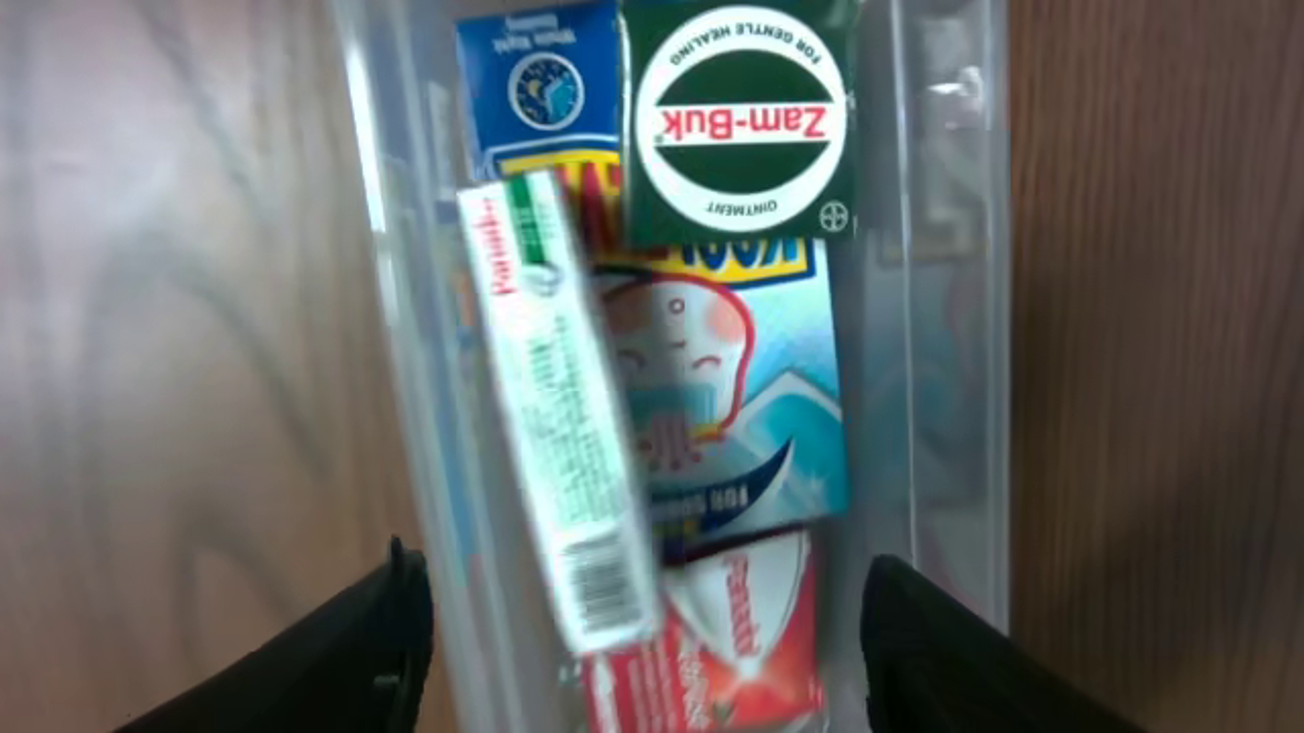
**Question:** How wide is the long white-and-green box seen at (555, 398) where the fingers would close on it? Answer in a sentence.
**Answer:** The real width of the long white-and-green box seen at (555, 398) is roughly 2.9 cm.

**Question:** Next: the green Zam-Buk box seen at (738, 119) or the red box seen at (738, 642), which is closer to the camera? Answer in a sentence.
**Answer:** In the depth comparison of the green Zam-Buk box seen at (738, 119) and the red box seen at (738, 642), the closer one is the green Zam-Buk box.

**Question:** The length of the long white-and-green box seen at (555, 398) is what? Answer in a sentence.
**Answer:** The overall length of the long white-and-green box seen at (555, 398) works out to 12.3 cm.

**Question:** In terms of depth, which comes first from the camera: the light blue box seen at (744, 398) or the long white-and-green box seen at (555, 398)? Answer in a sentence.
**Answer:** Looking at the light blue box seen at (744, 398) and the long white-and-green box seen at (555, 398), what sits nearer the lens is the long white-and-green box.

